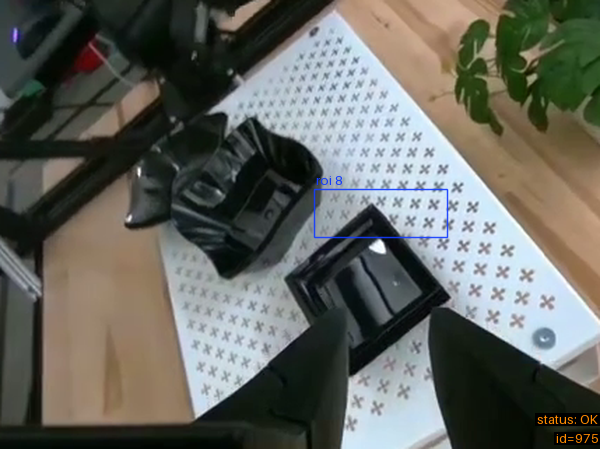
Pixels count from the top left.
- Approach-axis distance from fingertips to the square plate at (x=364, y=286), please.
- 0.115 m
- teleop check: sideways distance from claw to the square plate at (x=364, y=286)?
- left: 0.004 m
